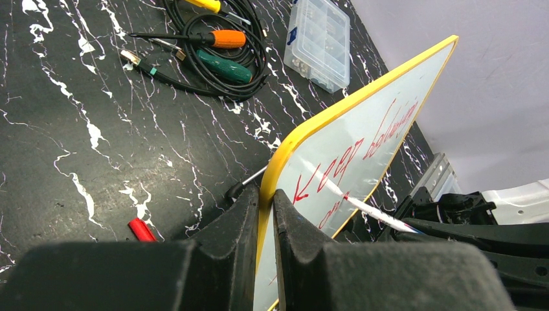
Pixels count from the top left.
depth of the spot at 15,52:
27.8 centimetres
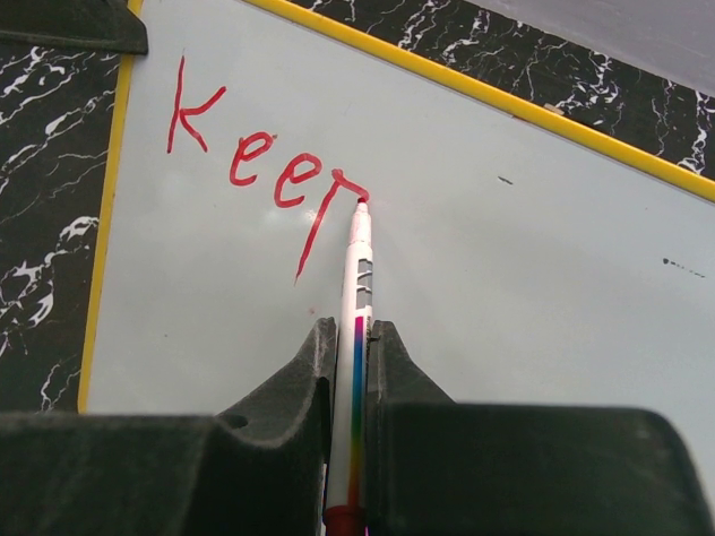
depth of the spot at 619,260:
17.0 centimetres
